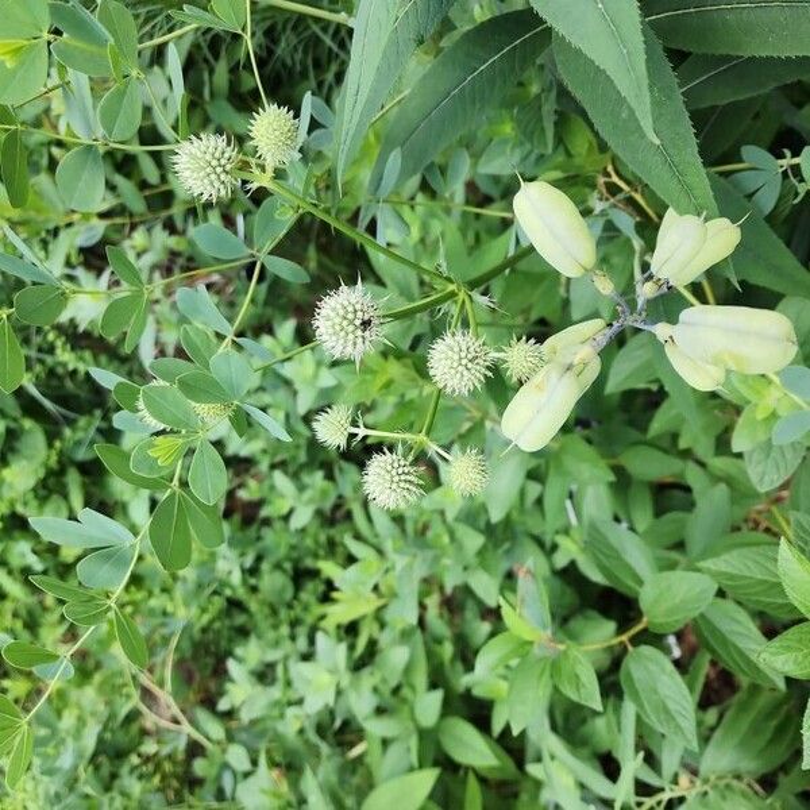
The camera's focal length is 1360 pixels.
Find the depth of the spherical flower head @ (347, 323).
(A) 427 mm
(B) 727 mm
A

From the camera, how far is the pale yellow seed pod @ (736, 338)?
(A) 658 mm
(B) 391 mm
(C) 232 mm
B

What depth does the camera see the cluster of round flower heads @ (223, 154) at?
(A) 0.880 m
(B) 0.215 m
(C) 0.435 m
C

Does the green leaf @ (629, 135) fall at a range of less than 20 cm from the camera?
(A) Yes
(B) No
B

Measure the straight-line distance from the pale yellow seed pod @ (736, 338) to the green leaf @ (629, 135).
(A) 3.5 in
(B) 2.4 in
A

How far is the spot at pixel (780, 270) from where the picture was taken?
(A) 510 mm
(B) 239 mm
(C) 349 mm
A

